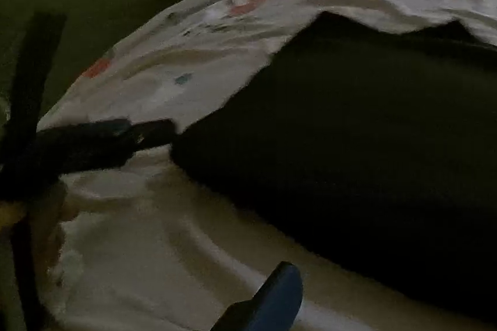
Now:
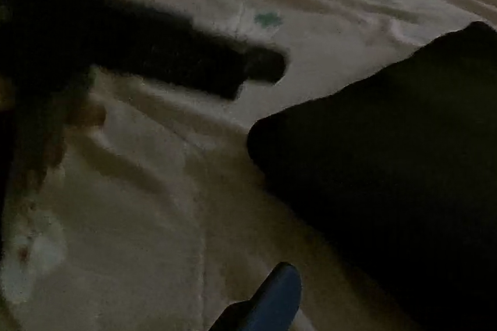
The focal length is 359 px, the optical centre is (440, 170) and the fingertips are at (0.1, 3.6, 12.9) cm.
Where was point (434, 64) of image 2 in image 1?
[285, 58]
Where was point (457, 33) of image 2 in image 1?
[306, 29]
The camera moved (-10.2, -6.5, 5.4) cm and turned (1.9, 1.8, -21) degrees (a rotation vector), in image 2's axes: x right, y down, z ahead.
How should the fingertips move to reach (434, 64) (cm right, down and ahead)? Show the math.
In image 1: (285, 58)
Lens distortion: too large to triangulate
Depth ≈ 24.0 cm
Right of the camera ≈ -0.4 cm
Down from the camera ≈ -7.3 cm
From the fingertips = (right, down, depth) - fingertips = (-0.4, -7.3, 24.0) - (0.1, 3.6, 12.9) = (-0.5, -10.9, 11.1) cm
Is that point where the fingertips would close? no
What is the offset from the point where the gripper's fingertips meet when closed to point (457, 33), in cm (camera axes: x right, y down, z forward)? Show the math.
In image 1: (306, 29)
Lens distortion: too large to triangulate
Depth ≈ 26.9 cm
Right of the camera ≈ 1.3 cm
Down from the camera ≈ -10.9 cm
From the fingertips = (right, down, depth) - fingertips = (1.3, -10.9, 26.9) - (0.1, 3.6, 12.9) = (1.2, -14.5, 14.0) cm
Is that point where the fingertips would close? no
